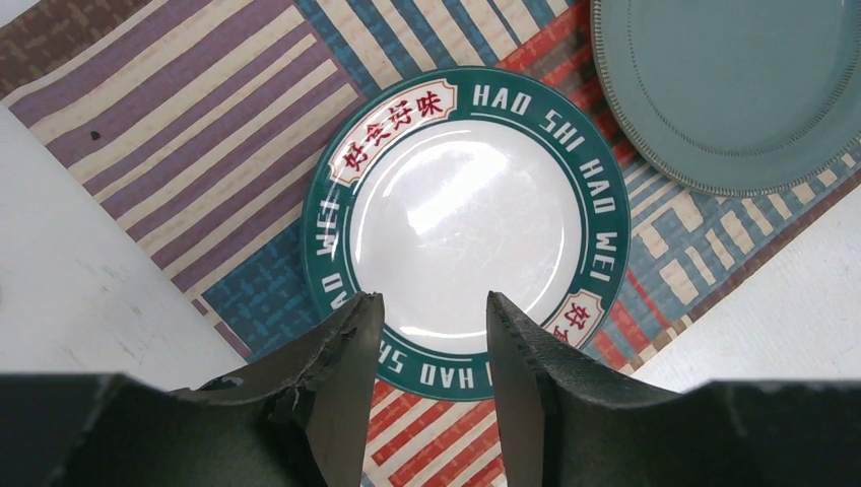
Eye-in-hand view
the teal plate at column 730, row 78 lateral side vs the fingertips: right
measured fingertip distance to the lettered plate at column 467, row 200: 137mm
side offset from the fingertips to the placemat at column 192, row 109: left: 139mm
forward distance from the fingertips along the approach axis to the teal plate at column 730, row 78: 190mm
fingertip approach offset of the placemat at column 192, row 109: 140mm
